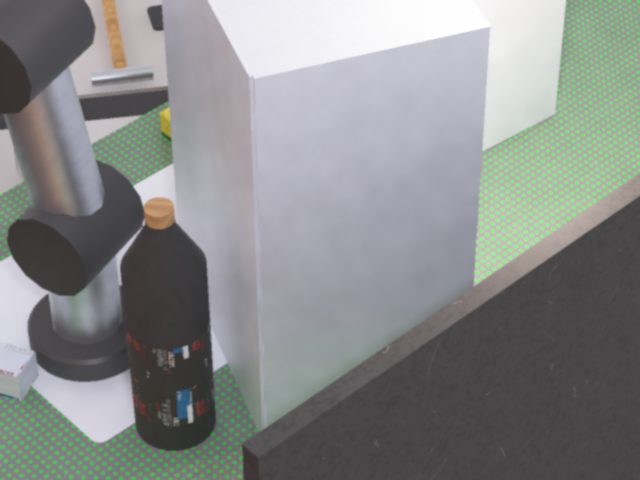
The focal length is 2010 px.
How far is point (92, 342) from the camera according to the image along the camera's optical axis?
2.222 m

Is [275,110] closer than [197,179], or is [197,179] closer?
[275,110]

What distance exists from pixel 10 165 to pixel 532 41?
1.679m

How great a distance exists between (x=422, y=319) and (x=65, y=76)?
45.1cm

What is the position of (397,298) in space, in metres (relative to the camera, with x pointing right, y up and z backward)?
(0.080, -0.061, -2.083)

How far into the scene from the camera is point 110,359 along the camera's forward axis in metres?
2.209

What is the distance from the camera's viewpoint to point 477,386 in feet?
5.851

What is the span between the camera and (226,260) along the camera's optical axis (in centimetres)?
212.0

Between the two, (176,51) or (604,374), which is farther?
(176,51)

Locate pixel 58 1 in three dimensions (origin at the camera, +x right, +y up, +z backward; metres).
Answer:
(-0.260, 0.237, -1.993)

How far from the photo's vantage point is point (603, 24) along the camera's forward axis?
2.713 meters

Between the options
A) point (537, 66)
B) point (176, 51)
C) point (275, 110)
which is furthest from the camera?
point (537, 66)

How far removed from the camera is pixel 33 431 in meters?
2.174

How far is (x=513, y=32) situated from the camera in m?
2.417

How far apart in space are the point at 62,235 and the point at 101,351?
0.185 m

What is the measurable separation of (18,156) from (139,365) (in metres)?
0.250

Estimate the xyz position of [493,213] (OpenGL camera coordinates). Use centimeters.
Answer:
(21.0, 3.2, -243.2)

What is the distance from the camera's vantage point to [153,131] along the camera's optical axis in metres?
2.550

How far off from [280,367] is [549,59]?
24.80 inches

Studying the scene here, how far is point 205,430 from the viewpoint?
2.154 meters

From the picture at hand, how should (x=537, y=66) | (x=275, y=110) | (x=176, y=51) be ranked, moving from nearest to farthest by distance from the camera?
1. (x=275, y=110)
2. (x=176, y=51)
3. (x=537, y=66)

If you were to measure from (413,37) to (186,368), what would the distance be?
44.2cm

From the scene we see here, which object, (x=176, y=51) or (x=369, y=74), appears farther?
(x=176, y=51)
